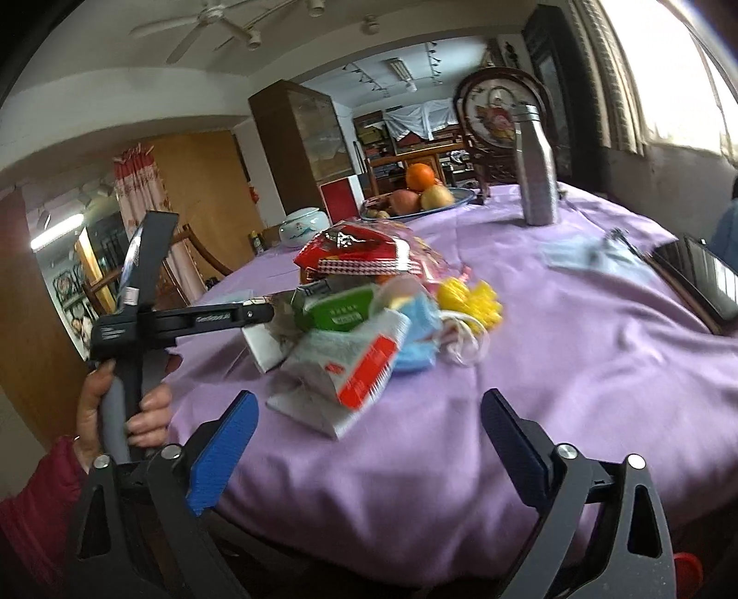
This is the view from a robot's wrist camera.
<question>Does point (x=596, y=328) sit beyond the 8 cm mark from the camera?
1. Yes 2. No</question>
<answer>1</answer>
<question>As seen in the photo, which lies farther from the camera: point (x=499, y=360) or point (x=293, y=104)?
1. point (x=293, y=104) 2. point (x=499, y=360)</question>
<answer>1</answer>
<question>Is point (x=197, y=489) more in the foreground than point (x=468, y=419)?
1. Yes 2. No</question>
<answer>1</answer>
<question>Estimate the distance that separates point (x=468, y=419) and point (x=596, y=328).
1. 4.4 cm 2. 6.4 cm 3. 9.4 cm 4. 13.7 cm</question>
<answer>4</answer>
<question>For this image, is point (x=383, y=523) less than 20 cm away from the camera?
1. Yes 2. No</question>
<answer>1</answer>
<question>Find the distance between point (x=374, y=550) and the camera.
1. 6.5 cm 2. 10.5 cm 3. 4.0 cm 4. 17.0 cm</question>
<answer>2</answer>
